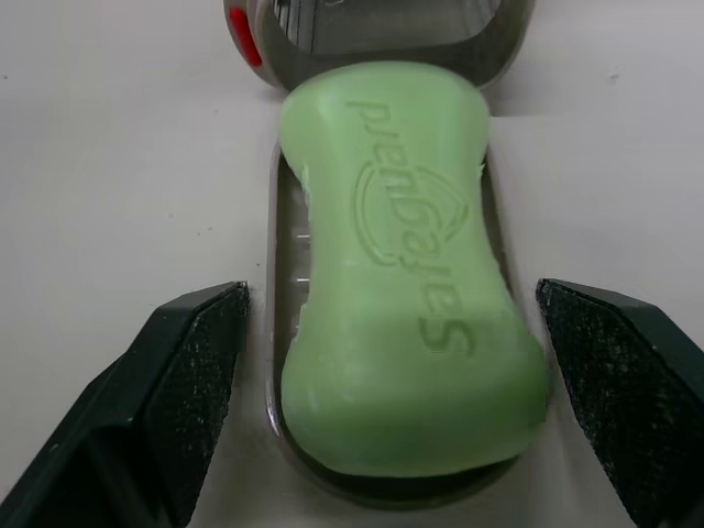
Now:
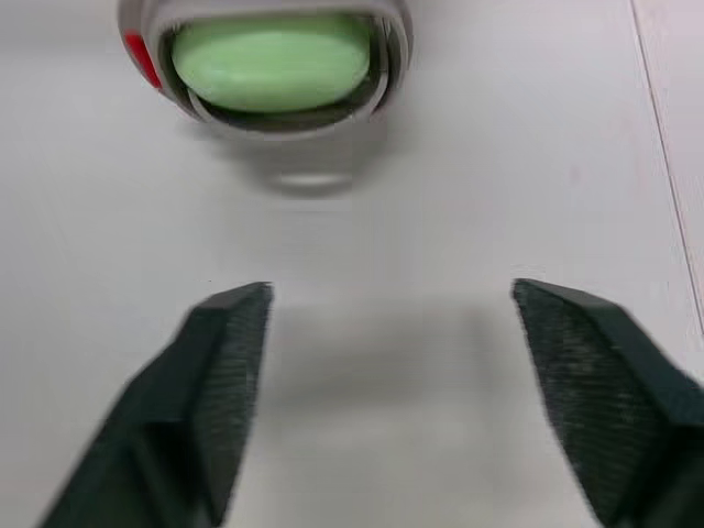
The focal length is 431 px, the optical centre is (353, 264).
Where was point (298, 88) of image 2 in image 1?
moved
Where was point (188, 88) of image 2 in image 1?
moved
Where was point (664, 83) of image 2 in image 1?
out of view
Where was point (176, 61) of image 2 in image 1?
moved
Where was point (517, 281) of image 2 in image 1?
on the gripper
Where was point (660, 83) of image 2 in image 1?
out of view
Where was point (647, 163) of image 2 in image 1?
out of view
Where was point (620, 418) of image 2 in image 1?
on the gripper
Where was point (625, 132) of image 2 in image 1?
out of view
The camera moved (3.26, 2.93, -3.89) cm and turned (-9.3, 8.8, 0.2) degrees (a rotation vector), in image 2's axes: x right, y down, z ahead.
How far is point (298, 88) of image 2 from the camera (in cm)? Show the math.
In image 1: it moved, so can't triangulate
Depth ≈ 9.6 cm
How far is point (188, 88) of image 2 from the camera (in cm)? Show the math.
In image 1: it moved, so can't triangulate
Depth ≈ 10.2 cm
